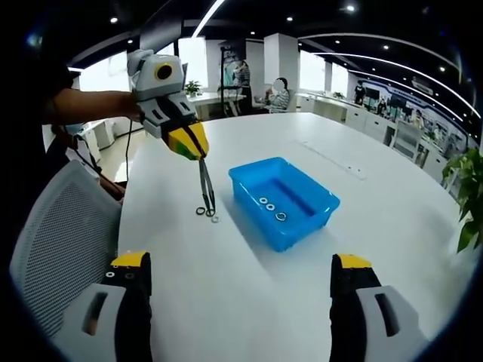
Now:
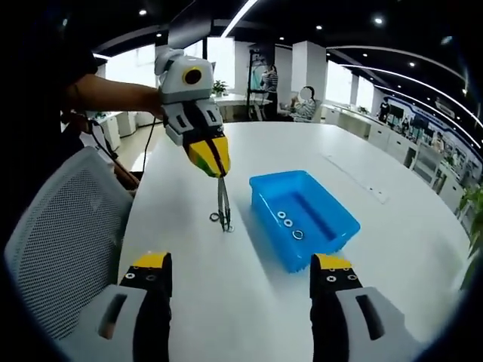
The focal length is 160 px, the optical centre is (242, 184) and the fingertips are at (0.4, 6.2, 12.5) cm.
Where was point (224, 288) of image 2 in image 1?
[218, 275]
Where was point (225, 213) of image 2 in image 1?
[209, 195]
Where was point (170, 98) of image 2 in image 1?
[145, 95]
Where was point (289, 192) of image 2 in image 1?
[268, 179]
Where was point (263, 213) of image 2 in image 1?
[245, 201]
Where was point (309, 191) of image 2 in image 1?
[287, 176]
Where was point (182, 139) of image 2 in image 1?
[160, 130]
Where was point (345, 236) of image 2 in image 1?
[326, 212]
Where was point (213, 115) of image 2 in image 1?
[186, 106]
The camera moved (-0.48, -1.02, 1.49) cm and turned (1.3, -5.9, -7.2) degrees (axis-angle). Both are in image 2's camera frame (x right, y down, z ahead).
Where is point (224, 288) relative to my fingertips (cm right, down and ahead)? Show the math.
Match in image 1: (218, 275)
Lens distortion: too large to triangulate
Estimated depth ≈ 16.7 cm
Right of the camera ≈ -2.2 cm
Down from the camera ≈ 12.9 cm
Offset = (right, down, depth) - fingertips = (-2.2, 12.9, 16.7) - (0.4, 6.2, 12.5) = (-2.6, 6.7, 4.2) cm
Between the fingers? no
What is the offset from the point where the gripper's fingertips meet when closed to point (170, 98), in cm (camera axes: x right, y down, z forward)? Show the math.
Match in image 1: (145, 95)
Lens distortion: too large to triangulate
Estimated depth ≈ 17.8 cm
Right of the camera ≈ -9.6 cm
Down from the camera ≈ -11.6 cm
Offset = (right, down, depth) - fingertips = (-9.6, -11.6, 17.8) - (0.4, 6.2, 12.5) = (-10.0, -17.8, 5.3) cm
Between the fingers? no
